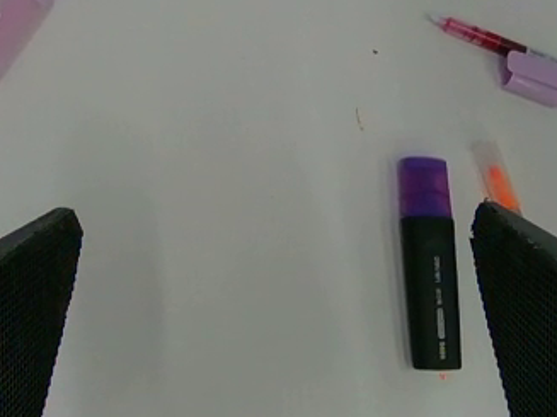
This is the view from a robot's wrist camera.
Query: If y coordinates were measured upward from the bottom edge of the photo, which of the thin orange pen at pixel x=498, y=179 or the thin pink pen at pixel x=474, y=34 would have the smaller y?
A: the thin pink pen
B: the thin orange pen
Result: B
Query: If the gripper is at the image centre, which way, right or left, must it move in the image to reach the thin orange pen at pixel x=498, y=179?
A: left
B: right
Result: B
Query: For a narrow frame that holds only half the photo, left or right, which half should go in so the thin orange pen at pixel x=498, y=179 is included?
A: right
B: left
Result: A
